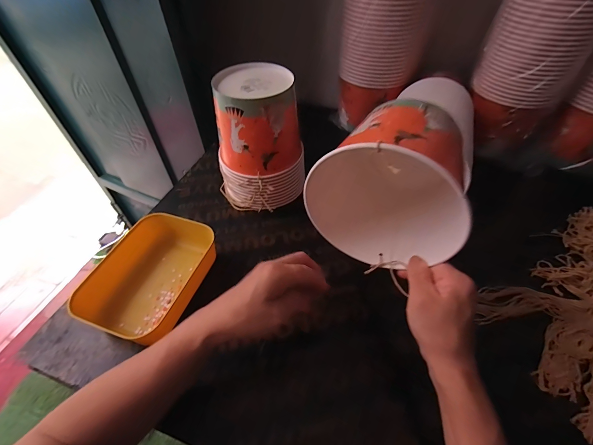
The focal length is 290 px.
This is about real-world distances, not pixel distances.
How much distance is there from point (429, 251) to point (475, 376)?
0.391ft

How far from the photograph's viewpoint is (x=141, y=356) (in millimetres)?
301

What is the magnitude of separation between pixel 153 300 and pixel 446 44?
730 millimetres

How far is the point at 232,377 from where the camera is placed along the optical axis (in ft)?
1.23

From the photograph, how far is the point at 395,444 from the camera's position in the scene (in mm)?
324

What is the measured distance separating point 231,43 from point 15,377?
149.2 centimetres

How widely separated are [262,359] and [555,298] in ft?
1.43

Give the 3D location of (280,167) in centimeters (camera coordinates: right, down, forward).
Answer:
(-2.8, -9.7, 51.1)

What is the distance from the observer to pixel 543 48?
481 mm

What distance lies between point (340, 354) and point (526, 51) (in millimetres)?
592

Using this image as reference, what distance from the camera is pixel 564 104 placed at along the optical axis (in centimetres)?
55.7

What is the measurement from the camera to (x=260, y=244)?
51.0 centimetres

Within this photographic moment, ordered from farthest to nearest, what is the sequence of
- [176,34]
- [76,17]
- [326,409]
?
[76,17] → [176,34] → [326,409]

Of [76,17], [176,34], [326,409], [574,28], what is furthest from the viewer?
[76,17]

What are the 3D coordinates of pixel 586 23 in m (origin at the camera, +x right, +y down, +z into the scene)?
(0.446, -0.307, 0.443)

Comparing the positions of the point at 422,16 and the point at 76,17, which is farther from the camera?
the point at 76,17

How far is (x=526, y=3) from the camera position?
0.47 metres

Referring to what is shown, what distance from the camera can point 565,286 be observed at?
43.9 cm

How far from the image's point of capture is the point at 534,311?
41.3 cm

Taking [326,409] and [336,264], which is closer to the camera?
[326,409]

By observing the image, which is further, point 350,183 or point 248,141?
point 248,141

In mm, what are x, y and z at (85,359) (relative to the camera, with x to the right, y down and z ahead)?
(-286, 185, 389)

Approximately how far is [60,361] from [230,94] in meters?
0.44
